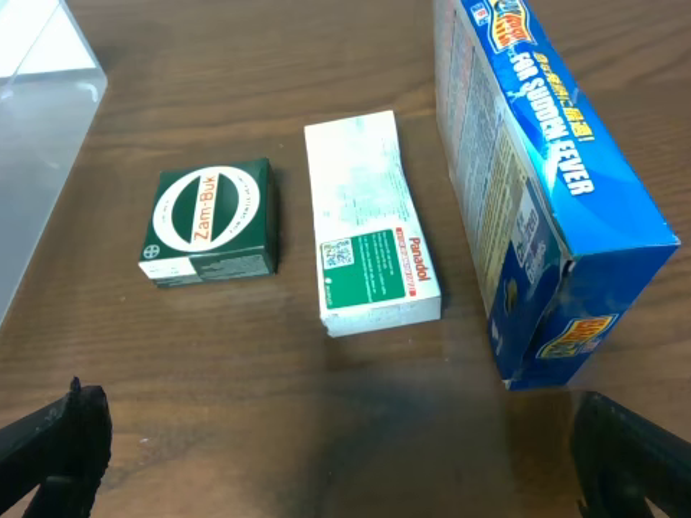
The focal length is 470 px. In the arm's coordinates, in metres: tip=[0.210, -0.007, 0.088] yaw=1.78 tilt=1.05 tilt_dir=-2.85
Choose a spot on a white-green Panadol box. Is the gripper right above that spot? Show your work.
White-green Panadol box: at (377, 278)
Spot straight below the gripper: (379, 501)
Gap right in the picture ≈ 0.005 m
Gap up in the picture ≈ 0.083 m
Picture right, in the arm's axes = (cos(yaw), sin(yaw)) = (cos(1.78), sin(1.78)) = (-0.208, 0.978)
Picture up, in the arm's axes = (-sin(yaw), cos(yaw)) = (-0.978, -0.208)
Move = gap right · picture right + gap up · picture up = 0.005 · (-0.208, 0.978) + 0.083 · (-0.978, -0.208) = (-0.082, -0.012) m
Goal = tip + move = (0.210, -0.007) + (-0.082, -0.012) = (0.128, -0.019) m
Length of the move = √((-0.082)² + (-0.012)²) = 0.083 m
Lined up (within 0.02 m)? 0.083 ≥ 0.02, so no
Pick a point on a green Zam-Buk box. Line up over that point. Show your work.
Green Zam-Buk box: at (210, 235)
Spot straight below the gripper: (379, 501)
Gap right in the picture ≈ -0.074 m
Gap up in the picture ≈ 0.113 m
Picture right, in the arm's axes = (cos(yaw), sin(yaw)) = (cos(1.78), sin(1.78)) = (-0.208, 0.978)
Picture up, in the arm's axes = (-sin(yaw), cos(yaw)) = (-0.978, -0.208)
Move = gap right · picture right + gap up · picture up = -0.074 · (-0.208, 0.978) + 0.113 · (-0.978, -0.208) = (-0.095, -0.096) m
Goal = tip + move = (0.210, -0.007) + (-0.095, -0.096) = (0.115, -0.103) m
Length of the move = √((-0.095)² + (-0.096)²) = 0.135 m
Lined up already (within 0.02 m)? 0.135 ≥ 0.02, so no
